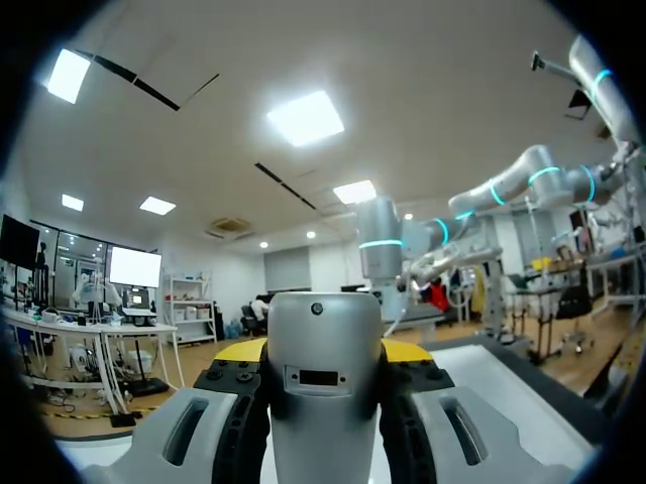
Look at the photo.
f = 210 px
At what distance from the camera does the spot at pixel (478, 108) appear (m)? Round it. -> Looking through the camera, the spot at pixel (478, 108) is about 1.53 metres away.
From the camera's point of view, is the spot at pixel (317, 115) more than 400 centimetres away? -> Nope
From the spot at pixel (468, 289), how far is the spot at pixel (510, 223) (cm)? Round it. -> The 3D distance between the spot at pixel (468, 289) and the spot at pixel (510, 223) comes to 210 centimetres.
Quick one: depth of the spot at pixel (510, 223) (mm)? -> The camera sees the spot at pixel (510, 223) at a depth of 3853 millimetres.
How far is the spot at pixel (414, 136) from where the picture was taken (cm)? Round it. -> Looking through the camera, the spot at pixel (414, 136) is about 216 centimetres away.
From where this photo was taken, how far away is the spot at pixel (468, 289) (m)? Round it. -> Seen from the camera, the spot at pixel (468, 289) lies at a depth of 3.91 metres.
